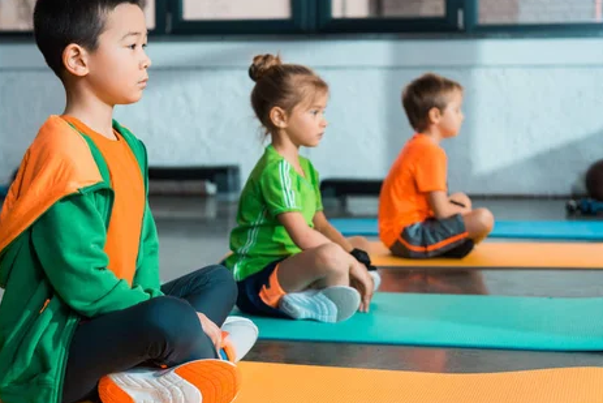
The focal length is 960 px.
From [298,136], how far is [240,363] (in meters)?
0.75

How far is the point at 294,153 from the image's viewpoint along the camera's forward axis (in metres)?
2.48

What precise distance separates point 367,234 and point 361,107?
6.23ft

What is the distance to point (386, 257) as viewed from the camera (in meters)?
3.40

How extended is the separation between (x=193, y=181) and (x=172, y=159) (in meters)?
0.19

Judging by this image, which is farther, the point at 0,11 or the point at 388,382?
the point at 0,11

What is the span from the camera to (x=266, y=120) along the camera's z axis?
2.47m

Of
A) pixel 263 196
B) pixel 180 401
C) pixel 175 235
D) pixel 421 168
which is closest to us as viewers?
pixel 180 401

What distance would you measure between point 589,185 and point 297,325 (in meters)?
3.61

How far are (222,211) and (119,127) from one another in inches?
128

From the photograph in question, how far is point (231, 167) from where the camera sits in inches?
230

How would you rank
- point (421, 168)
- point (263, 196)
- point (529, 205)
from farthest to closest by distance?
point (529, 205) → point (421, 168) → point (263, 196)

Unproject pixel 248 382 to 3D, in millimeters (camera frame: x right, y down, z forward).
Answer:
(-96, 324, 1733)

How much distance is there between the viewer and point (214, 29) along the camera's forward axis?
5.89 metres

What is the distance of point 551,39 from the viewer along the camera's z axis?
18.4 ft

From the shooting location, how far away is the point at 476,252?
137 inches

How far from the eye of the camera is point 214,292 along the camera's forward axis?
1.75 m

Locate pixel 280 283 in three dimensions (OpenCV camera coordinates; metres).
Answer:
(-0.05, 0.20, 2.38)

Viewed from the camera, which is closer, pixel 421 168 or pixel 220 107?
pixel 421 168

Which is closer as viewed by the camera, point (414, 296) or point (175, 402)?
point (175, 402)

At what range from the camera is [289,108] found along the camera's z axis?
7.98ft

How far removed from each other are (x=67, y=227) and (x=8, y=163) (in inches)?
193

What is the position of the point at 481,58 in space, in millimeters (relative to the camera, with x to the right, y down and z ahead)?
(1061, -846, 5662)
